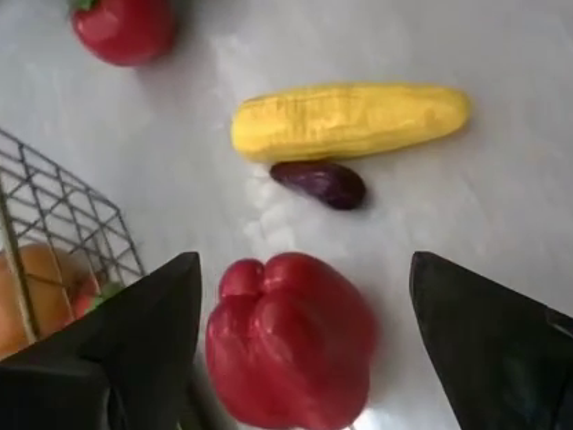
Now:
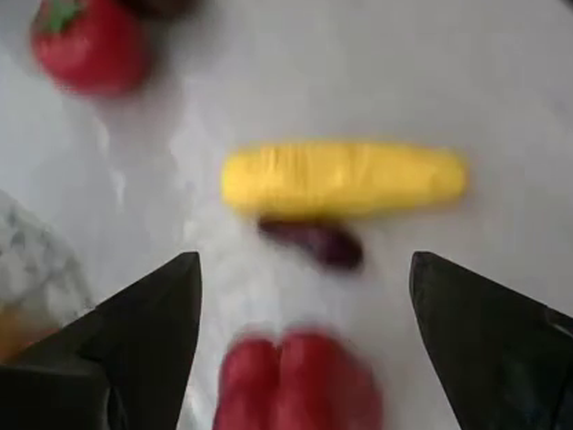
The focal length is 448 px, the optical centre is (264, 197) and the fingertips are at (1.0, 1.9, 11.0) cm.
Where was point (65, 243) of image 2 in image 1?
[106, 198]
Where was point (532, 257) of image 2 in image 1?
[535, 185]
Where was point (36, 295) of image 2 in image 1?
[88, 244]
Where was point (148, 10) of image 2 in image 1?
out of view
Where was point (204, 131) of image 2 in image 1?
[226, 87]
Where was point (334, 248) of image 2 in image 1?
[338, 189]
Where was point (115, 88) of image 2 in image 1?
[146, 56]
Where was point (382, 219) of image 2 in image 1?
[386, 156]
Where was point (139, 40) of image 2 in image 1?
[166, 8]
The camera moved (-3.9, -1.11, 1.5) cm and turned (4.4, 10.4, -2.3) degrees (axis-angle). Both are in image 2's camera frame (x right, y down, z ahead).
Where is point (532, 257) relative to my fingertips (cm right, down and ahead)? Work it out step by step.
In image 1: (535, 185)
Lens distortion: small
Without the rotation = (535, 185) rotated by (-4.4, -10.4, 2.3) degrees = (434, 228)
Disparity in x = 434 − 532 = -98 px
Pixels from centre = 434 − 264 = 170 px
Depth = (focal length × move right − pixels from centre × move ahead) ÷ disparity = (448 × (-3.9) − 170 × 1.5) ÷ (-98) = (-1747.2 − 255) ÷ (-98) = -2002.2 ÷ (-98) = 20.4 cm
Right of the camera = (x − centre x) × depth ÷ focal length = (532 − 264) × 20.4 ÷ 448 = 12.2 cm
Down from the camera = (y − centre y) × depth ÷ focal length = (257 − 197) × 20.4 ÷ 448 = 2.7 cm
From the fingertips = (right, down, depth) − fingertips = (12.2, 2.7, 20.4) − (1.0, 1.9, 11.0) = (11.2, 0.8, 9.4) cm
If I closed now, would that point be between the fingertips? no
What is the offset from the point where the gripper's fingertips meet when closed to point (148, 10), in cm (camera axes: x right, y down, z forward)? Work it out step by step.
In image 1: out of view, so can't triangulate
Estimated depth ≈ 28.8 cm
Right of the camera ≈ -7.6 cm
Down from the camera ≈ -12.1 cm
From the fingertips = (right, down, depth) − fingertips = (-7.6, -12.1, 28.8) − (1.0, 1.9, 11.0) = (-8.6, -14.0, 17.8) cm
If I closed now, would that point be between the fingertips? no
